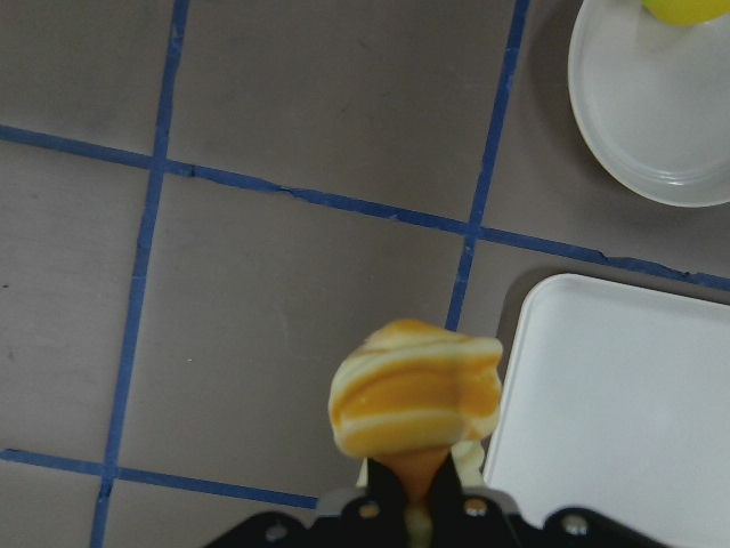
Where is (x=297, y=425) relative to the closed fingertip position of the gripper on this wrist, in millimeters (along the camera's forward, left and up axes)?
(259, 67, -62)

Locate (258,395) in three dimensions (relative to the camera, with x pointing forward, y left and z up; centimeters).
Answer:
(41.4, 8.5, -9.5)

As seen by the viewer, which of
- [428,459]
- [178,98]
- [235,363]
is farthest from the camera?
[235,363]

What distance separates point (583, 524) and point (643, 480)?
40.6 cm

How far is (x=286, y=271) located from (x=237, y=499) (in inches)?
7.42

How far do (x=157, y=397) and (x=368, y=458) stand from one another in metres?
0.314

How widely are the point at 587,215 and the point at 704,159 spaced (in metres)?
0.098

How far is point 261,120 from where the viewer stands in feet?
1.266

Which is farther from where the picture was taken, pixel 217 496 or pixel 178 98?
pixel 217 496

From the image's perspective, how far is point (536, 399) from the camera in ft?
1.398

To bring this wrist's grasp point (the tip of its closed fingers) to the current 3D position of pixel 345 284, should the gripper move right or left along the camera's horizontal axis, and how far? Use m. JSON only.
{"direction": "left", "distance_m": 0.029}

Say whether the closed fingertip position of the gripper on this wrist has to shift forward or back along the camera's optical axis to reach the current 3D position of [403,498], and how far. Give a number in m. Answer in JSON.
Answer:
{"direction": "back", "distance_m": 0.035}

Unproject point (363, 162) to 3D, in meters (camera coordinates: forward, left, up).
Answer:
(0.395, 0.003, 0.083)

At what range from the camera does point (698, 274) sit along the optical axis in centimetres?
42.5

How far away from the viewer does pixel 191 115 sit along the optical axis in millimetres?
382

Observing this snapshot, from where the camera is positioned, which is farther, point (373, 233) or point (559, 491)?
point (559, 491)

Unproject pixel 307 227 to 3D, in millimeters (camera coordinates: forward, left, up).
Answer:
(399, 45, 35)

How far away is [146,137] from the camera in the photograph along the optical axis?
15.04 inches

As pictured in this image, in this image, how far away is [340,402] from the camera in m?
0.150

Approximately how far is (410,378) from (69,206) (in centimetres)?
34.2

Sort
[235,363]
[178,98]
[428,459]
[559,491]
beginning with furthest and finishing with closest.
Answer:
[559,491]
[235,363]
[178,98]
[428,459]

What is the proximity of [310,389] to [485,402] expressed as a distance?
28.7cm

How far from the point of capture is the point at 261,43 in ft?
1.243

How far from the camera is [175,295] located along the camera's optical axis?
1.307 feet

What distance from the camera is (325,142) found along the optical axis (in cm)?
39.1

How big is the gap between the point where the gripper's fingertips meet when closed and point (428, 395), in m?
0.033
